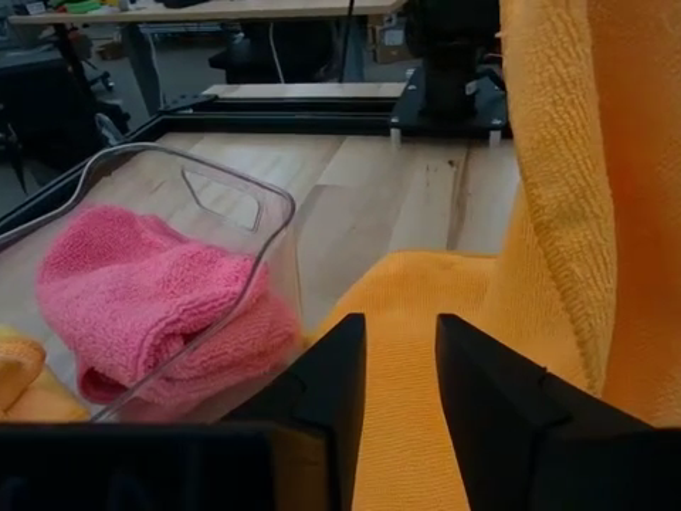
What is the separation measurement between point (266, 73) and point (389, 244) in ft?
6.668

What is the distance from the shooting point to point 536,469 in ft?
0.191

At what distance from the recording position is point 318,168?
1.580 ft

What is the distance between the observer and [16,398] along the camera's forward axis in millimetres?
194

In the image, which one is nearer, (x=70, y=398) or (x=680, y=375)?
(x=680, y=375)

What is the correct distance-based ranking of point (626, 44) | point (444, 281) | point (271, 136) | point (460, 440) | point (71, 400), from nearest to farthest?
1. point (460, 440)
2. point (626, 44)
3. point (71, 400)
4. point (444, 281)
5. point (271, 136)

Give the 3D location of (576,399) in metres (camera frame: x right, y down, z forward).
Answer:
(0.034, 0.021, 0.063)

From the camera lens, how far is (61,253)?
0.278m

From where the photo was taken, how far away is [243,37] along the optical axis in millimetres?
2459

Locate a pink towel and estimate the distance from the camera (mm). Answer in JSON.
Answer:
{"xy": [152, 290], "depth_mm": 241}

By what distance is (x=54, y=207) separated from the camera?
1.534 feet

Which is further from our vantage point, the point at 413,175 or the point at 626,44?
the point at 413,175

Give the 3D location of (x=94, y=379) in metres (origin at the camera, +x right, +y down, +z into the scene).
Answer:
(-0.116, 0.059, 0.222)

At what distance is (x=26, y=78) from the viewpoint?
1832mm

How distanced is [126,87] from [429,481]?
3.667 meters

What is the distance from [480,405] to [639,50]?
115 millimetres

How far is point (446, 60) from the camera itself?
1.517 ft

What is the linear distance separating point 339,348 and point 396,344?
0.615 feet
